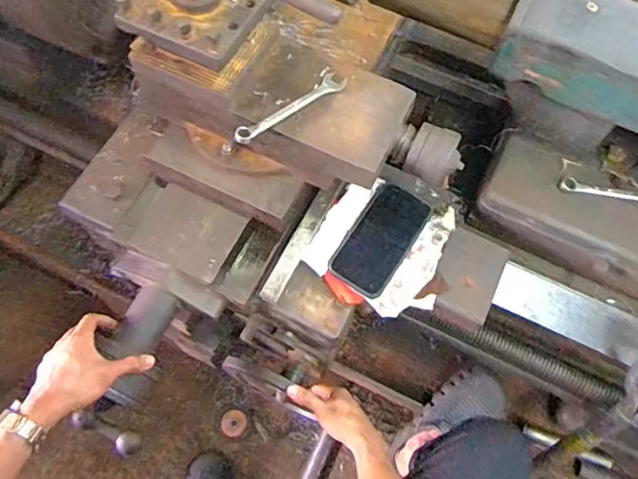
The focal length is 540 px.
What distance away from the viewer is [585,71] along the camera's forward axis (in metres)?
0.632

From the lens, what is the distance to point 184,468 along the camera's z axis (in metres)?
1.412

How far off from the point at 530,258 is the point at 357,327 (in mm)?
498

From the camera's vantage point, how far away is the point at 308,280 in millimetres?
720

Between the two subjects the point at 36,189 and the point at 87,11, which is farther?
the point at 36,189

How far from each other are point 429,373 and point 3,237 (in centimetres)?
103.3

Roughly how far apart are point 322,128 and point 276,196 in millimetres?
112

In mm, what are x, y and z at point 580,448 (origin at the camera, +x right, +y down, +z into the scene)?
(432, 345, 895)

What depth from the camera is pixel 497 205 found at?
76.2 centimetres

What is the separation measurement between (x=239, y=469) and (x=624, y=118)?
1.217 meters

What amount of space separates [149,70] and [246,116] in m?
0.136

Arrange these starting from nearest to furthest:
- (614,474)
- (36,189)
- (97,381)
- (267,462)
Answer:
(97,381), (614,474), (36,189), (267,462)

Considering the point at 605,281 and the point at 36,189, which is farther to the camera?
the point at 36,189

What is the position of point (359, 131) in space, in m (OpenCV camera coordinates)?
(0.049, -0.133, 0.663)

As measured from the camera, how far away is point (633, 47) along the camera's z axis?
60.7 centimetres

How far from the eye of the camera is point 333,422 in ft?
2.366

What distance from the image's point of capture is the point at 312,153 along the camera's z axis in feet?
2.225

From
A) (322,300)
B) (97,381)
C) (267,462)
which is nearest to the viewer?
(97,381)

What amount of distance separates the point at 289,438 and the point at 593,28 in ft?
3.972

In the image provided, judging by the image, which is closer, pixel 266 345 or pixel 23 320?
pixel 266 345

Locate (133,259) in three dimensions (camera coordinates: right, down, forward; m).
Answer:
(-0.247, 0.027, 0.721)

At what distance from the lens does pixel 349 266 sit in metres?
0.729

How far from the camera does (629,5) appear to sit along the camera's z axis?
0.617 meters
